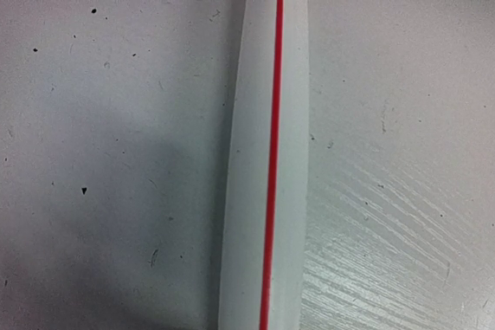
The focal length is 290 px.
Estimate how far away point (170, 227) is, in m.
0.10
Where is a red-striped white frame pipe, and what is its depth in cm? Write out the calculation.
Location: (263, 240)
Opposite edges: (226, 205), (304, 210)
Size in pixels = √((304 − 226)² + (210 − 205)²) = 78 px
True size ≈ 2.7 cm
Distance = focal length × true size ÷ size in pixels = 290 × 2.7 ÷ 78 = 10.0 cm
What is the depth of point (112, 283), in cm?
9.6
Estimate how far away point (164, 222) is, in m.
0.10
